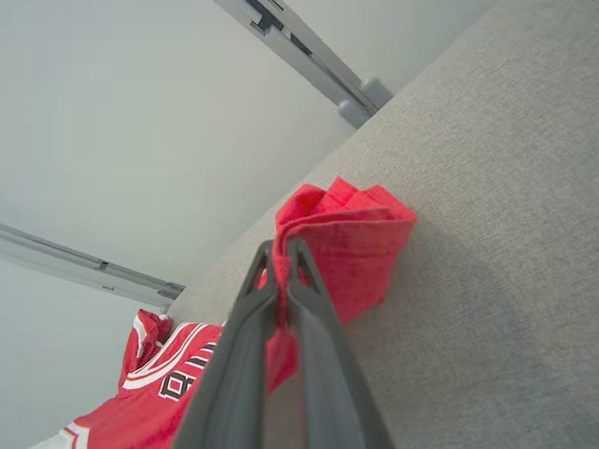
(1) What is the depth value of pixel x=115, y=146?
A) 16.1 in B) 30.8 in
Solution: B) 30.8 in
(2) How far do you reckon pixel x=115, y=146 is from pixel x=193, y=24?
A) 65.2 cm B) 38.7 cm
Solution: B) 38.7 cm
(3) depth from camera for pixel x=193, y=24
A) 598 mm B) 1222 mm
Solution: A) 598 mm
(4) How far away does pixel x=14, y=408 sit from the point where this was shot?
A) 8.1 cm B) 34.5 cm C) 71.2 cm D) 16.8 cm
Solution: C) 71.2 cm
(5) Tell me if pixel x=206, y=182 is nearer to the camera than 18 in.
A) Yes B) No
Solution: B) No
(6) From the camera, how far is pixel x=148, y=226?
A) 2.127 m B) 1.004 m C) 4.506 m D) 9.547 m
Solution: B) 1.004 m
